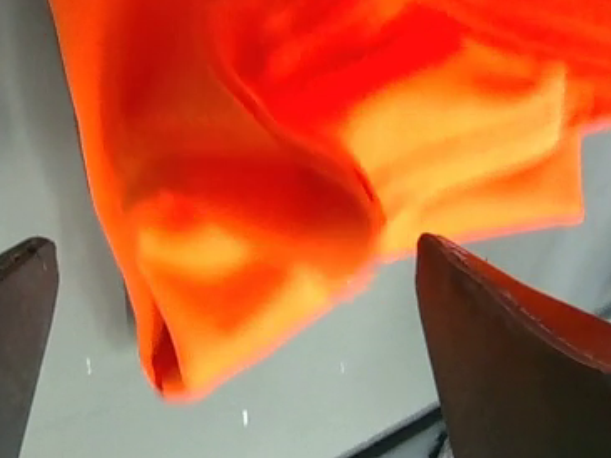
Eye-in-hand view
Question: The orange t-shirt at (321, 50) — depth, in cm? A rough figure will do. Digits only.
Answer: 16

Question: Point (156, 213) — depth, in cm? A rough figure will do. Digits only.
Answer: 16

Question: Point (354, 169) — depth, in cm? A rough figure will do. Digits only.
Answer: 16

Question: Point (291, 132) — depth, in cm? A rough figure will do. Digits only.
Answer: 15

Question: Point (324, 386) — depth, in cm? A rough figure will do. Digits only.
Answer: 37

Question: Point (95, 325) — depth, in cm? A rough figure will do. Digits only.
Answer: 23

